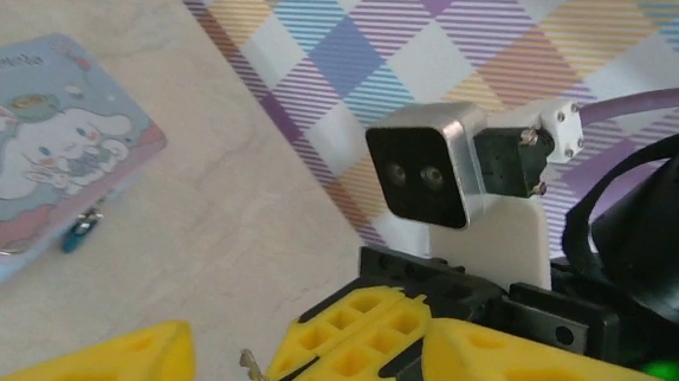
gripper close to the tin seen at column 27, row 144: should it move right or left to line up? left
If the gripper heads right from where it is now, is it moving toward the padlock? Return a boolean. False
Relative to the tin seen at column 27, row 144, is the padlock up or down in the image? down
